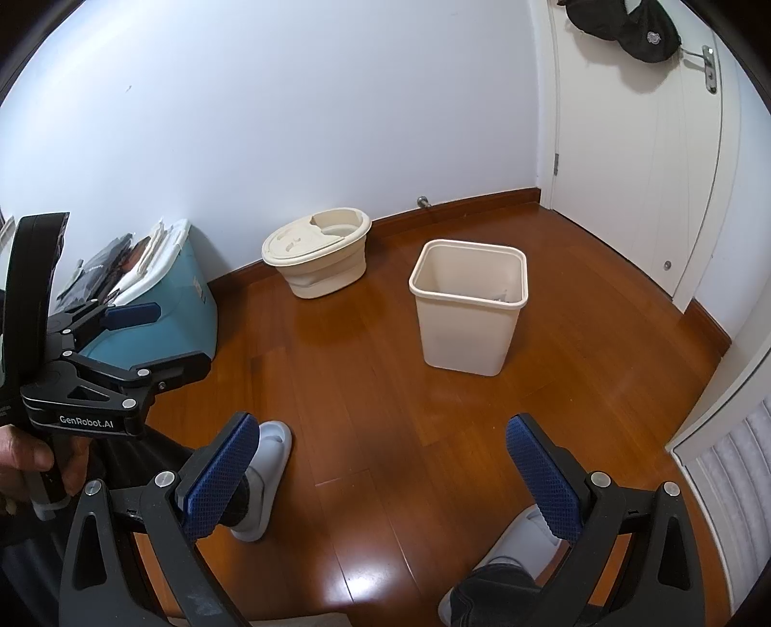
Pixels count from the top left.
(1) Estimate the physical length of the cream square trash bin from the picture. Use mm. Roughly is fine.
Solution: 312
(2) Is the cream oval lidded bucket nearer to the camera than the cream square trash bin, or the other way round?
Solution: cream square trash bin
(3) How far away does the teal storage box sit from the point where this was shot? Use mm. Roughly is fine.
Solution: 619
